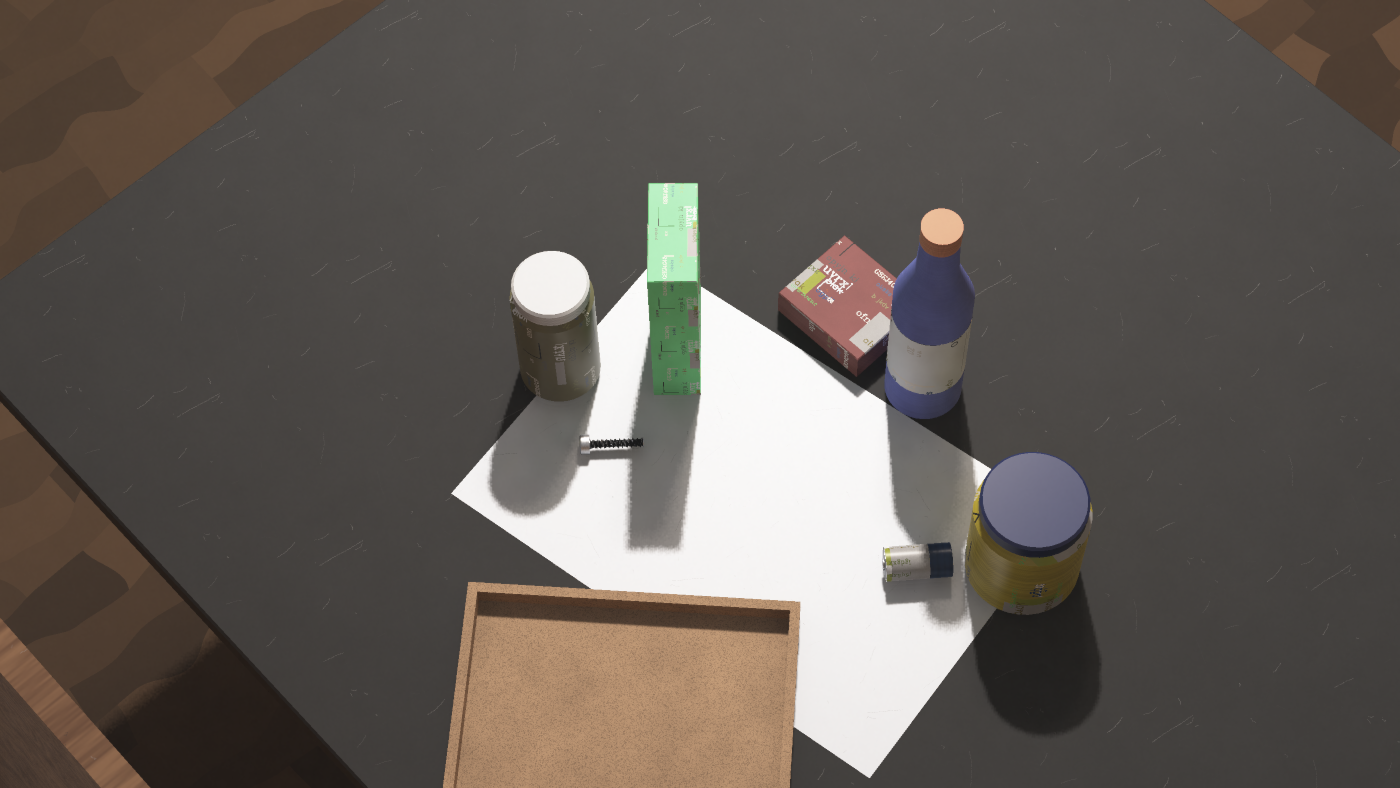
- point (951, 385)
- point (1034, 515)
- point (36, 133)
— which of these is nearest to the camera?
point (1034, 515)

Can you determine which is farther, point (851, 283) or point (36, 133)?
point (36, 133)

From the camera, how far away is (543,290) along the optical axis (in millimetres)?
1974

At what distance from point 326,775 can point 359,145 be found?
2.296 feet

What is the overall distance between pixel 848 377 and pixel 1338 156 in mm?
451

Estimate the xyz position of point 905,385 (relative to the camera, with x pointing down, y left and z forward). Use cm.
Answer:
(-0.6, -15.6, 203.1)

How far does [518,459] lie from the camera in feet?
6.74

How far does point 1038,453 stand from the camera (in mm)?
1927

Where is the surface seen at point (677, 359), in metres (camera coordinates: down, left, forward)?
(-0.026, 0.017, 2.030)

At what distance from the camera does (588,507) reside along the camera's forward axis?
80.12 inches

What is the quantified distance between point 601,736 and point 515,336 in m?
0.31

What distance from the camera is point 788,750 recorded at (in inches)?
75.57

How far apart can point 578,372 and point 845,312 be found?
21.5 cm

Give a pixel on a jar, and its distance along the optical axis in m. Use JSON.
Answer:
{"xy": [555, 326], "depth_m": 1.978}

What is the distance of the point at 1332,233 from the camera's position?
2.14 meters

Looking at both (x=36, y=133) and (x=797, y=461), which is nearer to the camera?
(x=797, y=461)

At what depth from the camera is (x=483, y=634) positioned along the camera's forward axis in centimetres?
198.3

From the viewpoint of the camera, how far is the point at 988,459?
2.05m
